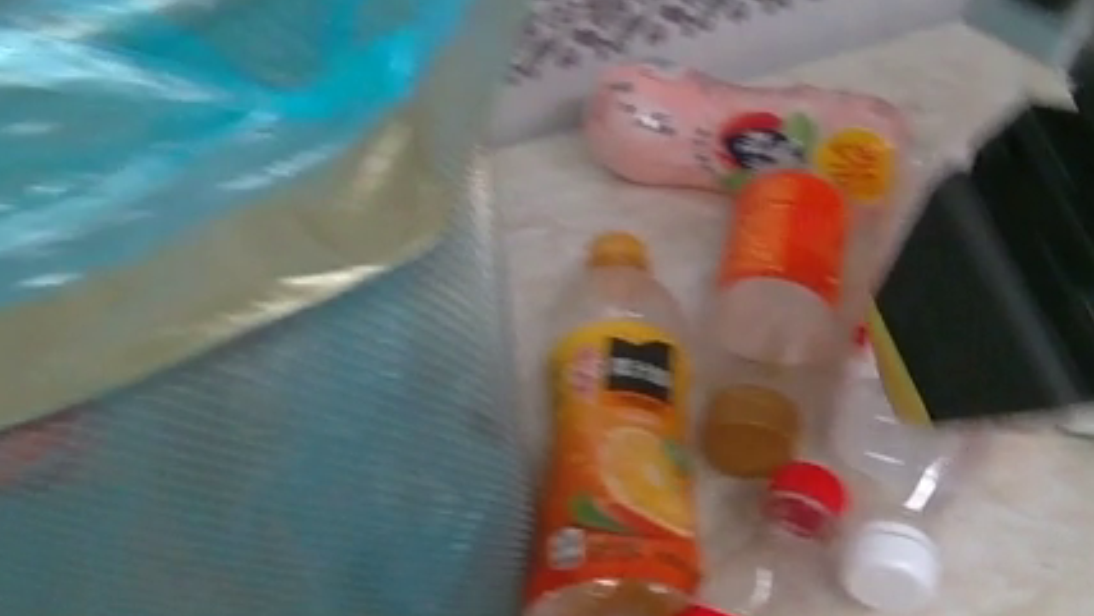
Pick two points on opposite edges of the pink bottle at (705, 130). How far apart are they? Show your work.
True span ≈ 17.3 cm
Endpoints: (589, 116), (906, 155)
Span in the image = √((906 − 589)² + (155 − 116)²) = 319 px
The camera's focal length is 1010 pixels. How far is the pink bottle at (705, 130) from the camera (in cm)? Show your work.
Distance from the camera = focal length × true span / span in the image = 1010 × 17.3 / 319 = 54.8 cm
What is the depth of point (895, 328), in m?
0.236
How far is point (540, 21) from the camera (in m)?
0.593
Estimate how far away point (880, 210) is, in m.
0.514
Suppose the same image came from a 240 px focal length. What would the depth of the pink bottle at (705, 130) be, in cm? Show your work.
Distance from the camera = focal length × true span / span in the image = 240 × 17.3 / 319 = 13.0 cm
